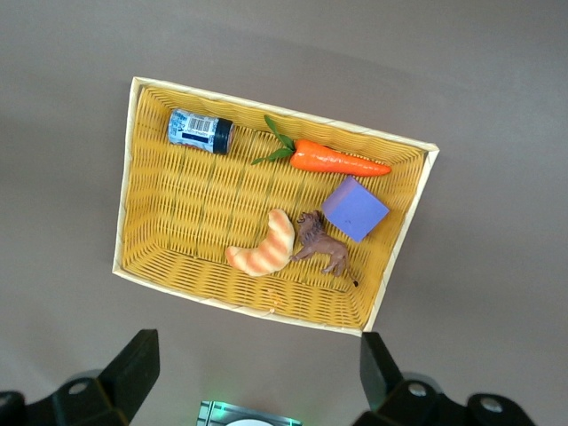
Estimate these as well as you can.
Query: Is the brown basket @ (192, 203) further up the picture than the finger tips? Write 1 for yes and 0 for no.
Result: 1.
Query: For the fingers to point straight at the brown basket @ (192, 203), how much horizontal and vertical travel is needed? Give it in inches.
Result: Left 5.1 inches, then up 1.3 inches.
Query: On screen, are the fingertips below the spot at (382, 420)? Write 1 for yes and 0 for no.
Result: 0.
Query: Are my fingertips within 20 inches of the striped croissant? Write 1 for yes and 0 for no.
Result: 1
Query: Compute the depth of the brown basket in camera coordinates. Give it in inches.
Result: 20.5 inches.
